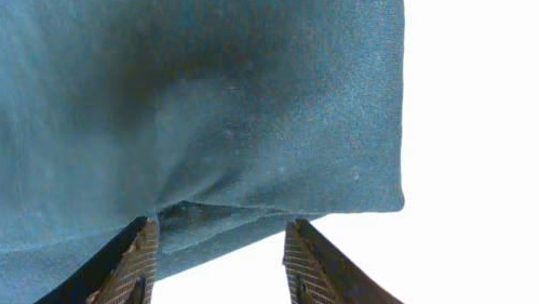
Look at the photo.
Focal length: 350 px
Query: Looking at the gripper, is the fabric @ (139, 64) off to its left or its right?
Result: left
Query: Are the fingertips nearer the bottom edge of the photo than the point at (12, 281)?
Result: no
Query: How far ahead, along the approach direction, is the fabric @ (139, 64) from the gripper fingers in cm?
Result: 7.4 cm
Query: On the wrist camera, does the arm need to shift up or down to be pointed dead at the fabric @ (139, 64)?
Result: up
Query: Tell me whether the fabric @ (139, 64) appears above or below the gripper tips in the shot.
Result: above
